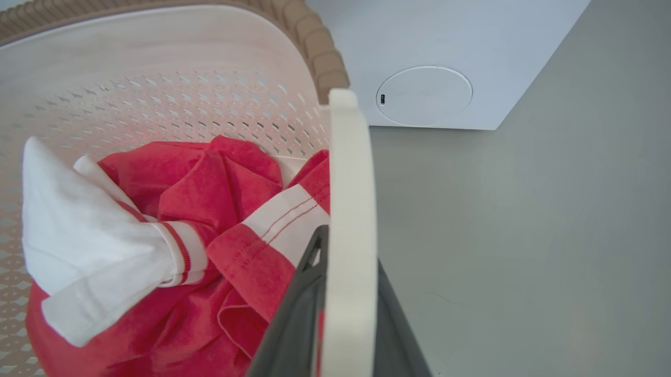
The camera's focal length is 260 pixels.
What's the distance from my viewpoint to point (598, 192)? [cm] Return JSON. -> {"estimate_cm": 30.8}
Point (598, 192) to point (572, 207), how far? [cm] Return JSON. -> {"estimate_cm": 3.6}
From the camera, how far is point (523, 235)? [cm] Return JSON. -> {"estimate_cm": 32.0}
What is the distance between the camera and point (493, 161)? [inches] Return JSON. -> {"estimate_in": 12.8}
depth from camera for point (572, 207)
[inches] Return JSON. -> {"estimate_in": 12.3}
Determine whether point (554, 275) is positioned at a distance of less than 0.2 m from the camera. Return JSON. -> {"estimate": false}
